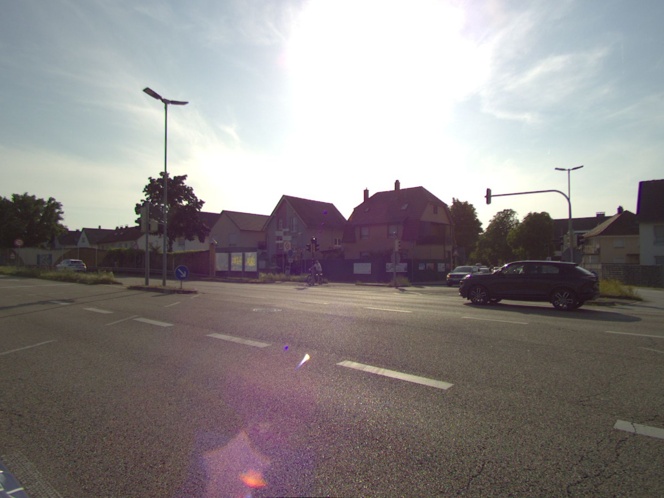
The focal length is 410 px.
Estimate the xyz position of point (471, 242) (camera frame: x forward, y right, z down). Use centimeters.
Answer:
(6167, 2035, -93)

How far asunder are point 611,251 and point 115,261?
222 feet

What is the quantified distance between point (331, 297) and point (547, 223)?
66.8 m

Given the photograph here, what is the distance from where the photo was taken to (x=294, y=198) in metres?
60.2

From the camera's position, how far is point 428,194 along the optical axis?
50.1m

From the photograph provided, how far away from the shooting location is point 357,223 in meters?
50.7

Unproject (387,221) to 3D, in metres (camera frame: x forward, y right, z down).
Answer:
(48.02, 6.32, -3.06)

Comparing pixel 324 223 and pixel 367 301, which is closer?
pixel 367 301

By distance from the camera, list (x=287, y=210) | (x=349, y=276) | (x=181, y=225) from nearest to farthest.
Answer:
(x=349, y=276) → (x=181, y=225) → (x=287, y=210)

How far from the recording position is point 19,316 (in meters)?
9.92

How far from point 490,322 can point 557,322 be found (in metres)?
1.49

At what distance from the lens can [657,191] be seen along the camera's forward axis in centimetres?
4233

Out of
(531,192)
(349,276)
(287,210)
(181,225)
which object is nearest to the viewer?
(531,192)

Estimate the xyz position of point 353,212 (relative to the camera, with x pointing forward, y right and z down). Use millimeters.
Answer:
(53842, 2716, -4647)

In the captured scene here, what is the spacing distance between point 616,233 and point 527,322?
64913 mm

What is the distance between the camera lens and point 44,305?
39.3ft

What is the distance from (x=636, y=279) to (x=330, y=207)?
54.9 meters

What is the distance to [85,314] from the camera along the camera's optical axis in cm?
1008

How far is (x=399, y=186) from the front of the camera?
51591 mm

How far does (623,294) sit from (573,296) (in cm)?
124

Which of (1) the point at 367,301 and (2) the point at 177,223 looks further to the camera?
(2) the point at 177,223

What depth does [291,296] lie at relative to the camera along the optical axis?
56.1ft

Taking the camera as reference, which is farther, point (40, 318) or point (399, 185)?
point (399, 185)
